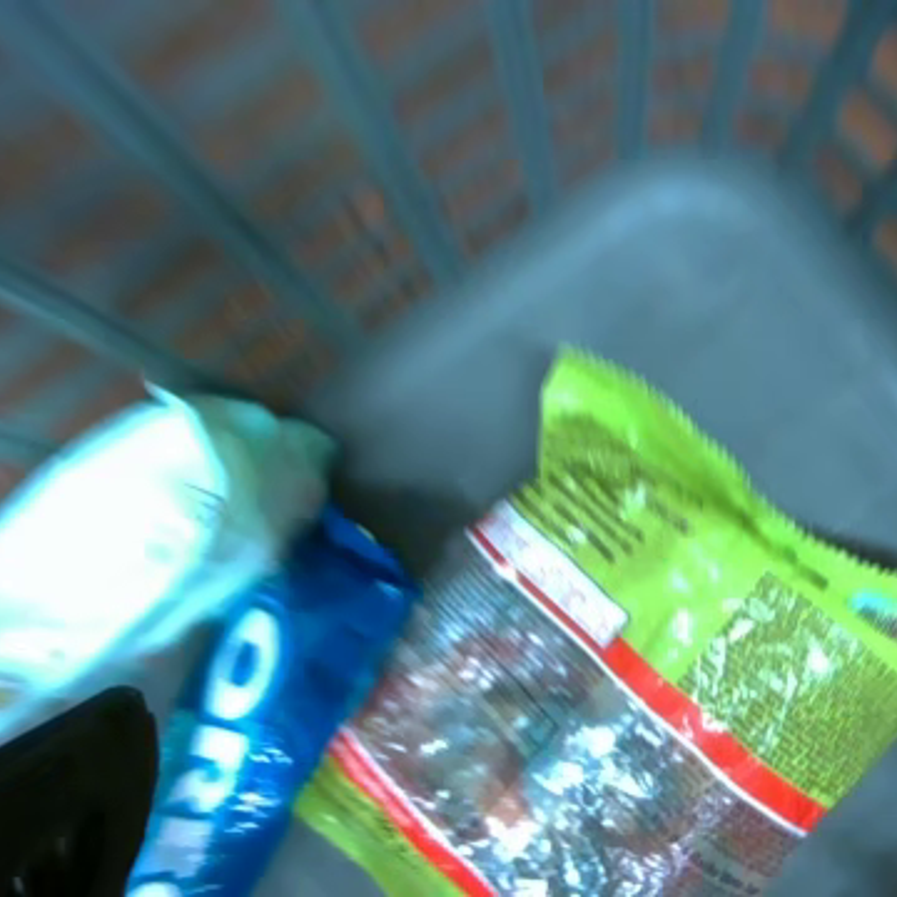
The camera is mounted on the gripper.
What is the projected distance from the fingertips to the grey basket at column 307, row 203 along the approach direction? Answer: 10.4cm.
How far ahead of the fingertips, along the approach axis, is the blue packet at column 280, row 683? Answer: 9.3cm.
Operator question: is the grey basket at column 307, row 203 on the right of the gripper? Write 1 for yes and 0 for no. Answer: 0
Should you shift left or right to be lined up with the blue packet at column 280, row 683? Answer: Left.
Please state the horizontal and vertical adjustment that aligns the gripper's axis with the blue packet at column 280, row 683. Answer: 6.9cm to the left and 7.6cm down.
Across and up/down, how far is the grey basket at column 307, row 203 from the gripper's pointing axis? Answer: 4.9cm to the left and 4.4cm up.
